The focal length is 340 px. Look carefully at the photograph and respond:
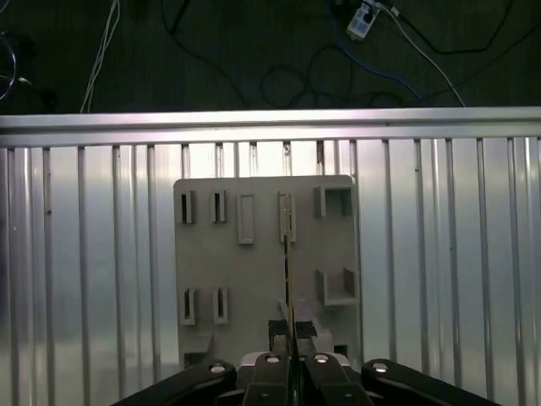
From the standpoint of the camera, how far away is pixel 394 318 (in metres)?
0.40

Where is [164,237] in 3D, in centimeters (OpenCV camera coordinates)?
(-12.3, 3.5, 38.7)

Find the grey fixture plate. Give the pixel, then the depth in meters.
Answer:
(254, 280), 0.382 meters

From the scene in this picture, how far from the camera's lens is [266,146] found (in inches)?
15.56

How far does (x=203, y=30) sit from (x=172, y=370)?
1.20 meters

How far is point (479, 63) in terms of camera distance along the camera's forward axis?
129.7cm

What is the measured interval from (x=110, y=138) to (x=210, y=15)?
3.468 feet

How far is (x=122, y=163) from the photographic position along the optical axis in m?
0.39

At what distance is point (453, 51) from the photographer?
129.2 centimetres

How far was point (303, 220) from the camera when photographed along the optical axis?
15.22 inches

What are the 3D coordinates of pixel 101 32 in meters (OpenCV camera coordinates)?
(-0.626, -0.645, 1.221)

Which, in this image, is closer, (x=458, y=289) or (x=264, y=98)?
(x=458, y=289)

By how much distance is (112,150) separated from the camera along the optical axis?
38.8 centimetres

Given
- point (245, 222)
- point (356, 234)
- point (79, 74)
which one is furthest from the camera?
point (79, 74)

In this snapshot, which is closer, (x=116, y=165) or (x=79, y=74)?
(x=116, y=165)

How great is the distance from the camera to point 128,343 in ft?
1.25

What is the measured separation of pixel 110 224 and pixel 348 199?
0.27m

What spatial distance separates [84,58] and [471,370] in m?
1.44
